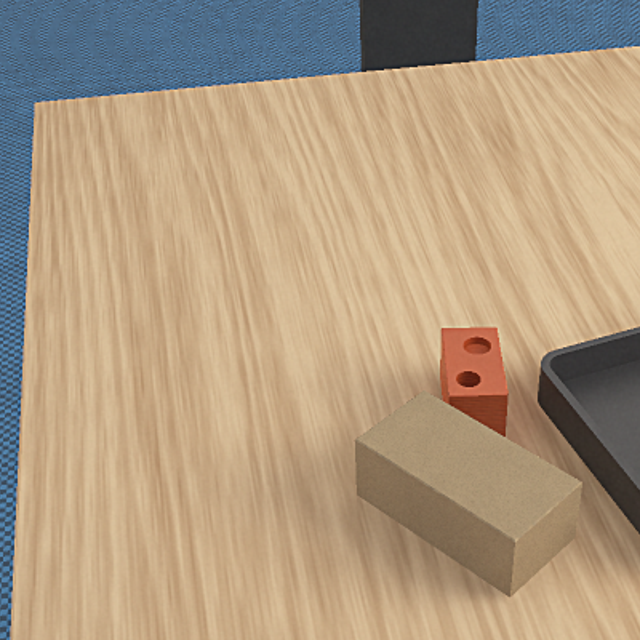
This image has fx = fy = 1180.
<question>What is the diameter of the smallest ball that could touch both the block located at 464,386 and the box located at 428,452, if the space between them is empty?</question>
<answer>0.01 metres.</answer>
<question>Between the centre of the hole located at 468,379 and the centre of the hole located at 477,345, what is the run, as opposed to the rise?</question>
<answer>0.03 metres.</answer>
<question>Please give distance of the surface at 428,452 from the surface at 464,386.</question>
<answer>0.08 metres.</answer>
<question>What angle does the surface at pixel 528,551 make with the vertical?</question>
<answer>0 deg.</answer>
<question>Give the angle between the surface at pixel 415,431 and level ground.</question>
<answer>0 deg.</answer>
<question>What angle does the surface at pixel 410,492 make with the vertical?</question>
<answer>0 deg.</answer>
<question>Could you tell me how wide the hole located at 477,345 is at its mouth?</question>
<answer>0.02 metres.</answer>
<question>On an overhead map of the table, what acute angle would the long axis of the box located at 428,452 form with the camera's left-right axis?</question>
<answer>46 deg.</answer>
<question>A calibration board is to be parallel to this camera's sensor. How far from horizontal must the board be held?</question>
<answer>53 deg.</answer>
